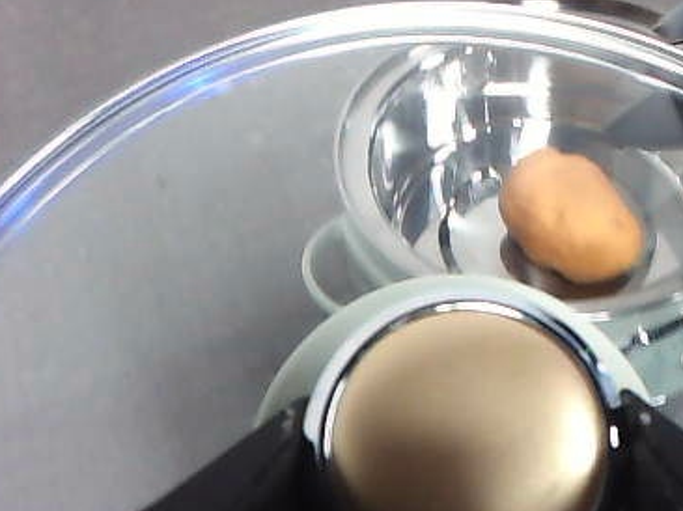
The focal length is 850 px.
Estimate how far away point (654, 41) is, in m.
0.190
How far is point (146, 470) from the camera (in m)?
0.500
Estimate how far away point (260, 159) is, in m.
0.626
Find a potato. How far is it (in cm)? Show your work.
Location: (570, 213)
Endpoints: (520, 160), (618, 280)
Span in pixels = sqrt((618 - 520)^2 + (280 - 160)^2) = 155 px
Real span: about 8.4 cm
Distance = focal length * real span / span in pixels = 850 * 8.4 / 155 = 46.1 cm
